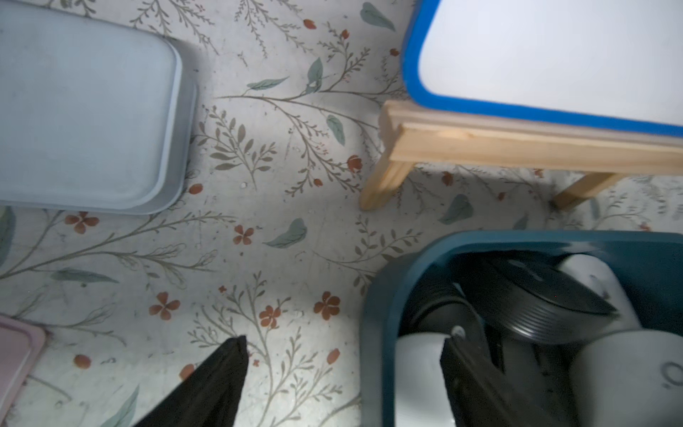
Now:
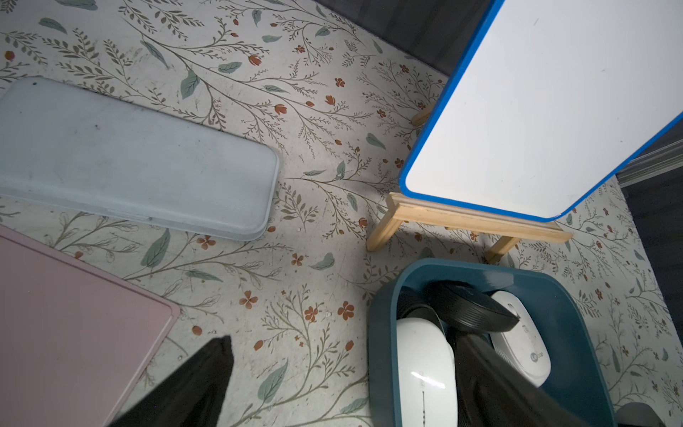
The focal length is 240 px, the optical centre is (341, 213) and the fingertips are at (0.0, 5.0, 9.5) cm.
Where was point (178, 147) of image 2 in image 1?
out of view
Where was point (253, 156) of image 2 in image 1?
[122, 56]
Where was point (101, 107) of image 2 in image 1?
out of view
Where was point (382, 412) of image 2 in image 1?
out of view
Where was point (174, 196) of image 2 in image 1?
out of view
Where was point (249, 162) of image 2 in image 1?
[114, 68]
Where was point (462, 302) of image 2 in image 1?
[518, 296]
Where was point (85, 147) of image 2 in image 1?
out of view
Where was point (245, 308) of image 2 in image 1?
[161, 319]
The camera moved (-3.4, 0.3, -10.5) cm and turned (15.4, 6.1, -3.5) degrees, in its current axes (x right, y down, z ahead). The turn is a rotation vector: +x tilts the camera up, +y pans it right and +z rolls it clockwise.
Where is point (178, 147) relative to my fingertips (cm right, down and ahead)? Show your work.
Match in image 1: out of view, so can't triangulate
Estimated depth ≈ 20.6 cm
Right of the camera ≈ -14.0 cm
Down from the camera ≈ -5.3 cm
From the fingertips = (right, down, depth) − fingertips = (-14.0, -5.3, 20.6) − (0.0, 5.0, 9.5) = (-14.0, -10.3, 11.1) cm
If I closed now, would that point be between the fingertips? no
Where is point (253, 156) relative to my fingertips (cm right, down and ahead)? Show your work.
Match in image 1: (122, 56)
Lens distortion: small
With the camera's turn undone = (122, 56) rotated by (-15.4, -6.1, 3.5) degrees = (114, 113)
Parallax in x = 114 − 253 = -139 px
Pixels from centre = 114 − 341 = -227 px
Depth = (focal length × move right − pixels from centre × move ahead) ÷ parallax = (240 × (-3.4) − (-227) × (-10.5)) ÷ (-139) = (-816 − 2383.5) ÷ (-139) = -3199.5 ÷ (-139) = 23.0 cm
Right of the camera ≈ -8.5 cm
Down from the camera ≈ -5.1 cm
From the fingertips = (right, down, depth) − fingertips = (-8.5, -5.1, 23.0) − (0.0, 5.0, 9.5) = (-8.5, -10.1, 13.5) cm
If I closed now, would that point be between the fingertips? no
